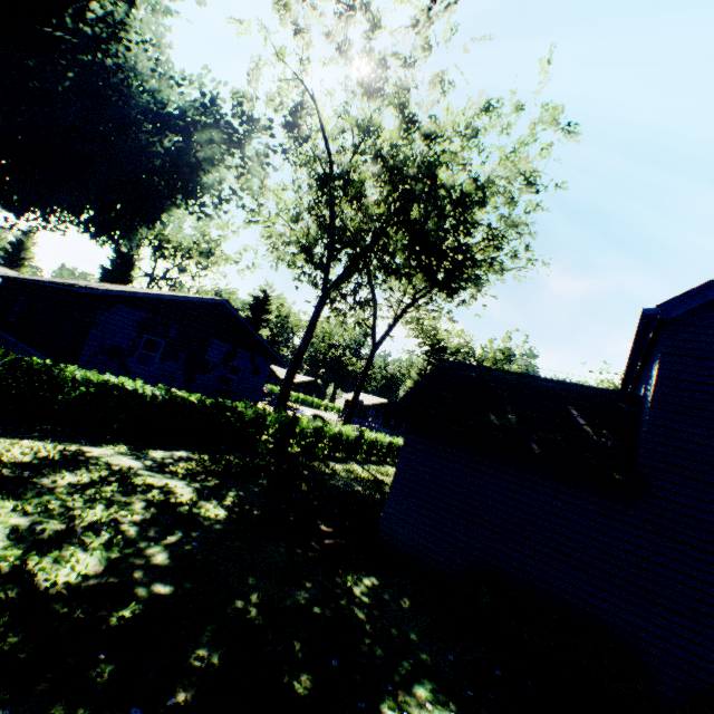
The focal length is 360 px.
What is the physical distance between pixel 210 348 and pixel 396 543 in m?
15.1

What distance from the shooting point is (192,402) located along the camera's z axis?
13.9 m

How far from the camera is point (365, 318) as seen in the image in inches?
1122

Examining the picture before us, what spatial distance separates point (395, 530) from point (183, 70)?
67.3 ft

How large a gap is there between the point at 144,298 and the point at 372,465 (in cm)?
1560

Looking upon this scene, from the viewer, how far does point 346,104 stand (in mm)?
19938

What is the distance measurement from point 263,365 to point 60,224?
18.1m

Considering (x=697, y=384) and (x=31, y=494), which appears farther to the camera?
(x=697, y=384)

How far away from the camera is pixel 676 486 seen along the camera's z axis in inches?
264

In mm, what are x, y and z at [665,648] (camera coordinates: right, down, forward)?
(5373, 5082, 6219)

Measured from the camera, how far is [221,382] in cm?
2086

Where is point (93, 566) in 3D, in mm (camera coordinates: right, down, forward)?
(-3773, 2991, 5105)

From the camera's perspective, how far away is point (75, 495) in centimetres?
697

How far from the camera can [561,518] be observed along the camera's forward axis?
750 centimetres

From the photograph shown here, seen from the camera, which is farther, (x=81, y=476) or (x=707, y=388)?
(x=81, y=476)

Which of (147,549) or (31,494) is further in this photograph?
(31,494)

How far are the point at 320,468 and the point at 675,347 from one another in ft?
45.6

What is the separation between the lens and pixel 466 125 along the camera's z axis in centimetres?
2200

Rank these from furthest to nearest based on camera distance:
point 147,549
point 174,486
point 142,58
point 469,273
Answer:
1. point 469,273
2. point 142,58
3. point 174,486
4. point 147,549

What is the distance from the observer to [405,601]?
6766 mm

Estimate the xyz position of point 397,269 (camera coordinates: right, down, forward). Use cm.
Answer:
(242, -520, 2120)

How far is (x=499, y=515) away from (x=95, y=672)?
293 inches

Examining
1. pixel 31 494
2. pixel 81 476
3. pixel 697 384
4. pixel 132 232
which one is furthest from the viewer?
pixel 132 232
